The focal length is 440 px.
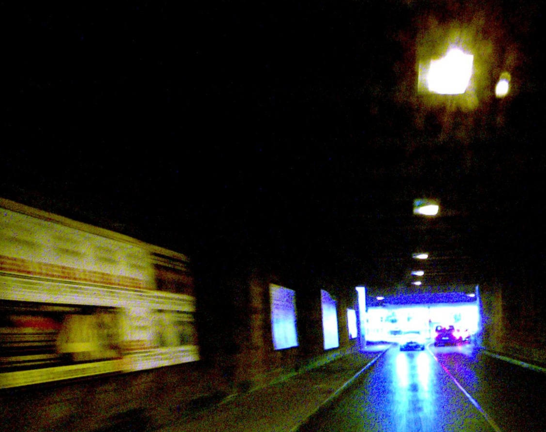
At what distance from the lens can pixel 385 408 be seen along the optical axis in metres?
8.36

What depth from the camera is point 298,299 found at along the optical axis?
15.0 metres

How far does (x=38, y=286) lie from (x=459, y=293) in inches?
1464

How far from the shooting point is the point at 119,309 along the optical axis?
6360mm

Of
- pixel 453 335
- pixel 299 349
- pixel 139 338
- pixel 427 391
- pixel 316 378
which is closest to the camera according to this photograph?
pixel 139 338

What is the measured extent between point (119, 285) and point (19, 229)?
1468 millimetres

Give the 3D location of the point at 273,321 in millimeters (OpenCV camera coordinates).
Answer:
(-62, 2724, 12030)

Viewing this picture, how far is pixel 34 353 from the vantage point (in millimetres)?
5007

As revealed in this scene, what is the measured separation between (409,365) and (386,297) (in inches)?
831

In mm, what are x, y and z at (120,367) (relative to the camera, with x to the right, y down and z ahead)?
(-1904, 1923, 6068)

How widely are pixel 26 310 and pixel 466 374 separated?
1238 cm

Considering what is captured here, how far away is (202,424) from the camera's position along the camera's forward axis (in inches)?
292

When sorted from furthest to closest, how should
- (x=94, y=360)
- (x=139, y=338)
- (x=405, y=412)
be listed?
(x=405, y=412), (x=139, y=338), (x=94, y=360)

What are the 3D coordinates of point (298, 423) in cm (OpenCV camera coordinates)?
(31, 335, 699)

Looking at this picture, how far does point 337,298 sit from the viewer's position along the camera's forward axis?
22157 millimetres

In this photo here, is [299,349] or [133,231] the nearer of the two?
[133,231]

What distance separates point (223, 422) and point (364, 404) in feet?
10.5

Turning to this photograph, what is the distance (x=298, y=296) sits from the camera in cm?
1507

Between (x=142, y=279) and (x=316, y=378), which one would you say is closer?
(x=142, y=279)

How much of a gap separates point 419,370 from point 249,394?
8027 mm

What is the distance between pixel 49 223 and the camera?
5697mm

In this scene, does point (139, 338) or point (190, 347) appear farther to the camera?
point (190, 347)

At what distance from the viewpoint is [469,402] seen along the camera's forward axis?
26.6 ft
